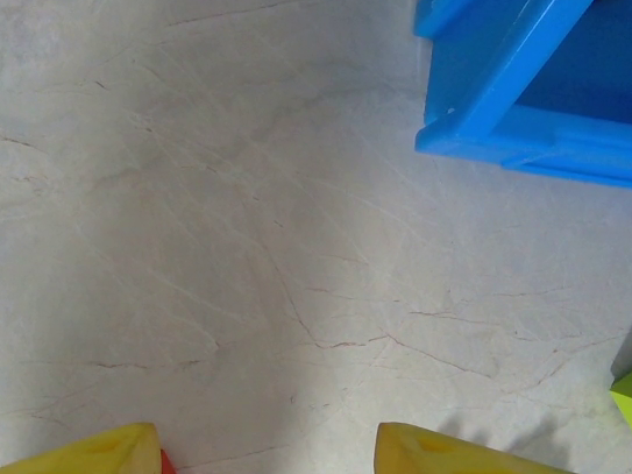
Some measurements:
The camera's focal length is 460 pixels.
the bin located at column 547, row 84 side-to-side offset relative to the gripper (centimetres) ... right 14.0
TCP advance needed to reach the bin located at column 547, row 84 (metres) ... 0.174
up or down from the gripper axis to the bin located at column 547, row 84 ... up
